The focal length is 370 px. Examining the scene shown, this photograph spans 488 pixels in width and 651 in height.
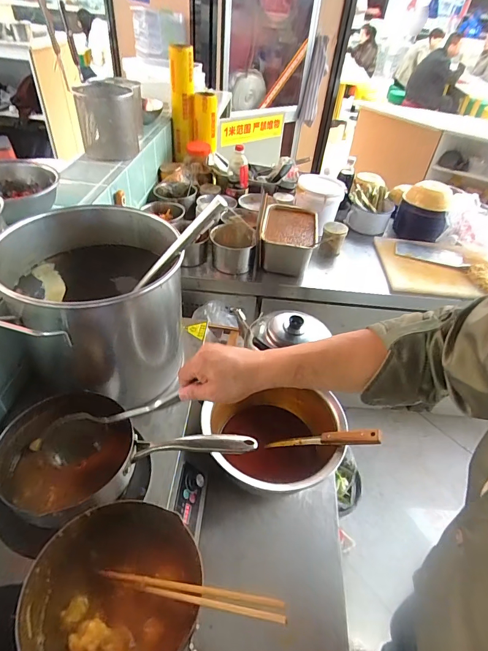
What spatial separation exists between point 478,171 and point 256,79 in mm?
1419

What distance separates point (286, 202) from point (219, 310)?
50.3 cm

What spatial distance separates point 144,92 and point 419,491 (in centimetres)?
197.0

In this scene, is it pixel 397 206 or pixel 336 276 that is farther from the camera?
pixel 397 206

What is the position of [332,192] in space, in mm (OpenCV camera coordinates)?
(304, -456, 1263)

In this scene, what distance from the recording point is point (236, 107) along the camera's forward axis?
227.3 centimetres

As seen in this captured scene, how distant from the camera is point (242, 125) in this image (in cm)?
169.9

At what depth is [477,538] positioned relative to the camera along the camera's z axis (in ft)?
0.899

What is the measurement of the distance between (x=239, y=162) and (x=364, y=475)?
135.3 centimetres

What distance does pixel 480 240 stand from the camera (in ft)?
4.140

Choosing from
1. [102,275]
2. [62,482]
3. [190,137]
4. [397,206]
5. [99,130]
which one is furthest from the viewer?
[190,137]

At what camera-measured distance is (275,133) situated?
1758 mm

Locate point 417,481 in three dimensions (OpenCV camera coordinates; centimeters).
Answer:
(72.5, 65.1, 153.6)

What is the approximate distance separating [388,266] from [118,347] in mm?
917

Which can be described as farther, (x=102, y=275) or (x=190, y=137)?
(x=190, y=137)

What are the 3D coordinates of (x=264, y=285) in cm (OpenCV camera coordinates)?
(6.5, -12.8, 117.2)

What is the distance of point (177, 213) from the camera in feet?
4.197

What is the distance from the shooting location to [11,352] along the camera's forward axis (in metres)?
0.628

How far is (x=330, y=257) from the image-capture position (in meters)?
1.264

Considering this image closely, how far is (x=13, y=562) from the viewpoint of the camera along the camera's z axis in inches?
21.34

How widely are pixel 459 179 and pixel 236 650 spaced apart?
277.6 centimetres

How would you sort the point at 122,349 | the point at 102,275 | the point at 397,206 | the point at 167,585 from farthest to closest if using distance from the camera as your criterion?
the point at 397,206 > the point at 102,275 > the point at 122,349 > the point at 167,585

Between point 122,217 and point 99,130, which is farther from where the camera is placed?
point 99,130
